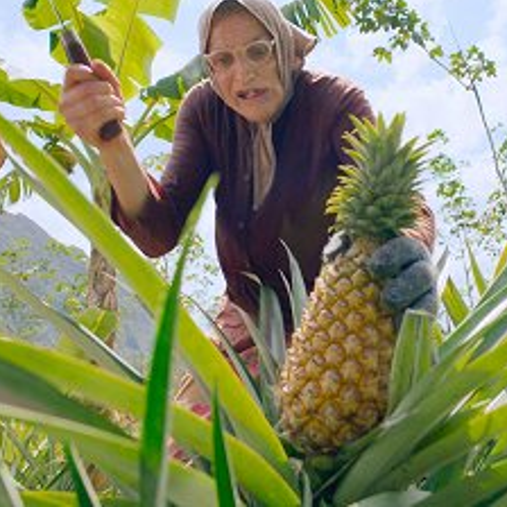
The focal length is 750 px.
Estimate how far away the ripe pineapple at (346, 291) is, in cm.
67.9
